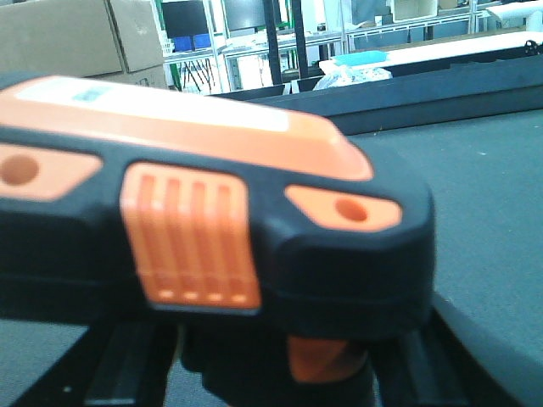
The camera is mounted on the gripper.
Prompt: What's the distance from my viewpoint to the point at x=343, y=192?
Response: Around 2.8 inches.

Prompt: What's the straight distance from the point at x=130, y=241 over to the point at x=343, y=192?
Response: Around 1.4 inches.

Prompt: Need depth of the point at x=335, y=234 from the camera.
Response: Around 2.4 inches.

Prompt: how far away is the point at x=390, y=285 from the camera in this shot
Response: Around 2.6 inches.

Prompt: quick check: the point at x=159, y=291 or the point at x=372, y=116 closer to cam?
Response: The point at x=159, y=291.

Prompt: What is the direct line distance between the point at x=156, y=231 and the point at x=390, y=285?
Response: Around 1.5 inches.

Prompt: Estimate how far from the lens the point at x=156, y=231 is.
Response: Around 2.5 inches.

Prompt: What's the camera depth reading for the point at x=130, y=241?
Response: Around 2.5 inches.

